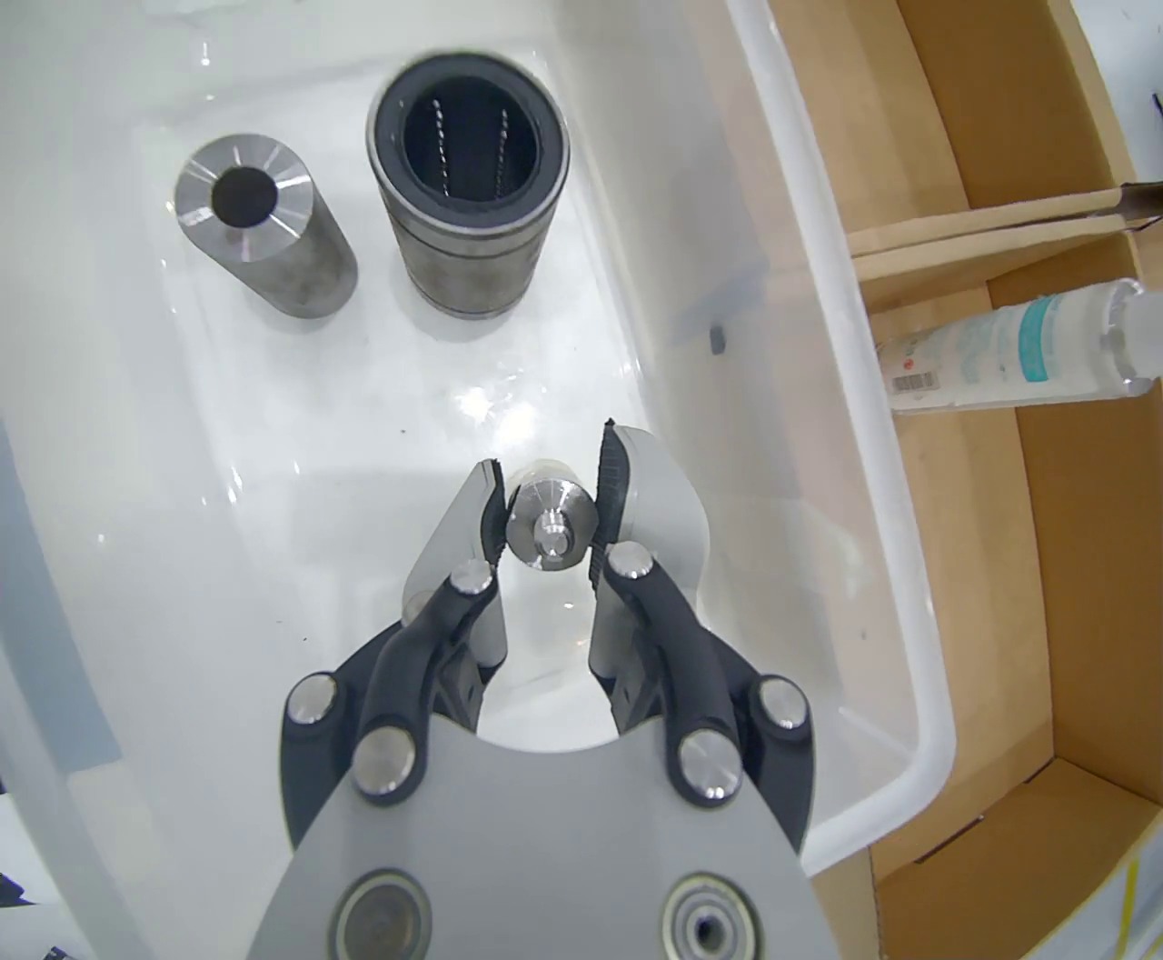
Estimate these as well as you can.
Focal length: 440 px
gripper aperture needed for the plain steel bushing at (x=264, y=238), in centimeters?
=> 3.6 cm
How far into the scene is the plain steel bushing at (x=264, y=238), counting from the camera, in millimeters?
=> 117 mm
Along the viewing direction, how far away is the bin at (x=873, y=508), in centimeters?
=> 10.1 cm
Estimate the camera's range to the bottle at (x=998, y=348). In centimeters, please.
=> 15.2 cm
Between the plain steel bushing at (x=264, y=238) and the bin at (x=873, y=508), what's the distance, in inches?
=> 6.9 in
